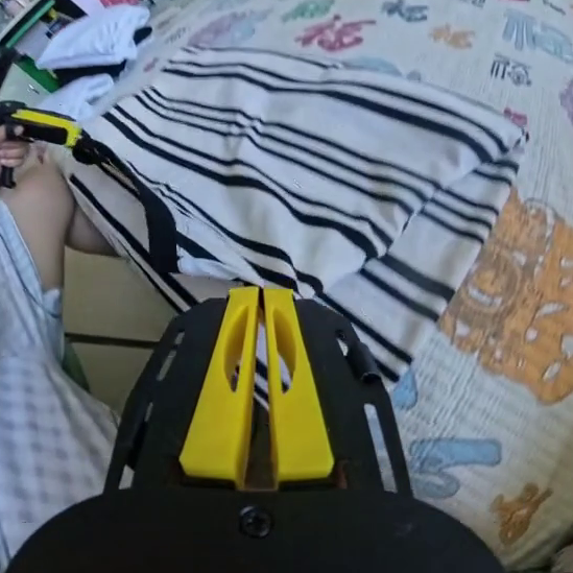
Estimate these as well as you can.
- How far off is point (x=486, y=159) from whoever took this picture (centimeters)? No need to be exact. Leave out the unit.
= 23
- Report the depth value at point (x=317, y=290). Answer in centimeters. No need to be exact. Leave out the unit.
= 23
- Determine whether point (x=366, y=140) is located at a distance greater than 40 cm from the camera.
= No
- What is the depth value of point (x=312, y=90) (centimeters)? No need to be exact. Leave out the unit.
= 31
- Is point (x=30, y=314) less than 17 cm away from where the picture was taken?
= No
